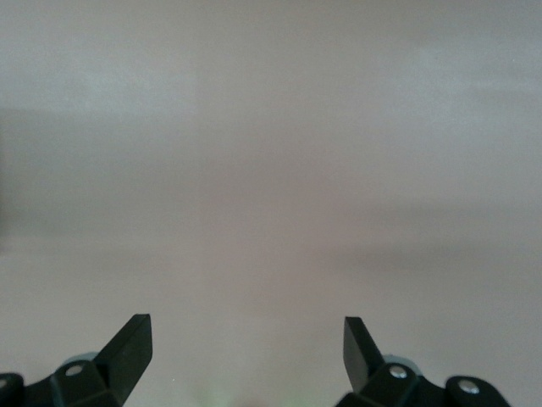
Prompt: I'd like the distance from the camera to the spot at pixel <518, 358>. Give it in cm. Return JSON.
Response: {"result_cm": 63}

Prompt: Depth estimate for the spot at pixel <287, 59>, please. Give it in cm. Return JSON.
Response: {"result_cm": 52}

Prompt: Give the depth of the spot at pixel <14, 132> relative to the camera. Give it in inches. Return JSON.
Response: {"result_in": 21}

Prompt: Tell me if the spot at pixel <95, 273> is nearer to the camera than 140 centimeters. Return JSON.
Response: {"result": true}

